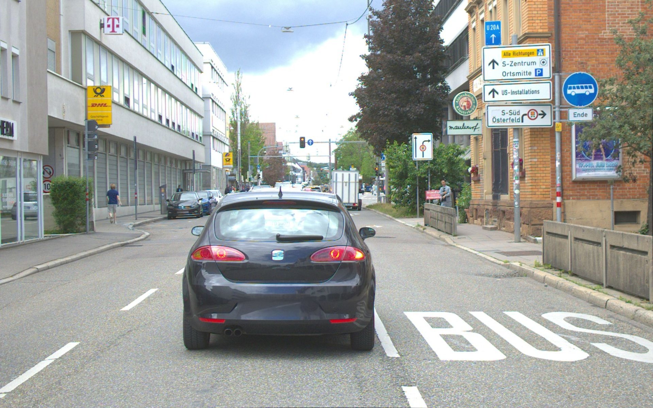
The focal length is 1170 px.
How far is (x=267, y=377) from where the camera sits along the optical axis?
9333mm

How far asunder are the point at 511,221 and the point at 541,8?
24.0 feet

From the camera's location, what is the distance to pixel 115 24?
172ft

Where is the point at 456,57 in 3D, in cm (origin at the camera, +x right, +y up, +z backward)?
(676, 724, -5961)

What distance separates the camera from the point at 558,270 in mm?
19571

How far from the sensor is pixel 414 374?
9.67m

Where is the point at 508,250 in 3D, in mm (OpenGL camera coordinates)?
(4273, -1176, -27046)

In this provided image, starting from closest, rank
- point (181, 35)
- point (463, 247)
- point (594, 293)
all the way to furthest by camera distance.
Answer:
point (594, 293)
point (463, 247)
point (181, 35)

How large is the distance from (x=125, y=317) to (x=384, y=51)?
56158 mm

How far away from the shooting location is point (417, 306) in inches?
594

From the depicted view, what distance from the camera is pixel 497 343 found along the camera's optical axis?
11.7m

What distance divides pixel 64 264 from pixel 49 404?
16.3m

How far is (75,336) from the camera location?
12.5 m

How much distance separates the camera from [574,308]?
1509 centimetres

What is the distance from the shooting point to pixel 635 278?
14953mm

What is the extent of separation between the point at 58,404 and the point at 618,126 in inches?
620

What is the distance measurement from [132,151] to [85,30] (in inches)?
607

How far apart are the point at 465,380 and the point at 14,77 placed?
23.6 meters

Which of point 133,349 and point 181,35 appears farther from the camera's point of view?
point 181,35

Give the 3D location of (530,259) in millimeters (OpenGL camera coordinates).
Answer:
(4322, -1233, -24400)

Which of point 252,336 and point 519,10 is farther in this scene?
point 519,10

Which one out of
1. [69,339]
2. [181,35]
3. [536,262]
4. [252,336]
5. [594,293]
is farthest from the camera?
[181,35]

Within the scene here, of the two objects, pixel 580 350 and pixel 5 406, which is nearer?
pixel 5 406
